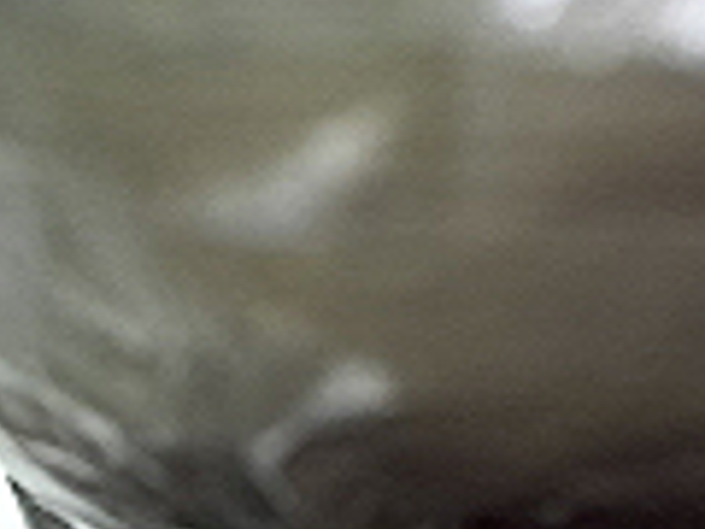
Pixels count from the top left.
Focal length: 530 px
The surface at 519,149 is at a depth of 10 cm.
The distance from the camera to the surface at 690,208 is 10 cm.
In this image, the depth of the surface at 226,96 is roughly 10 cm.
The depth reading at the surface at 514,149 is 10 cm.
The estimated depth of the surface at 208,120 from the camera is 11 cm.
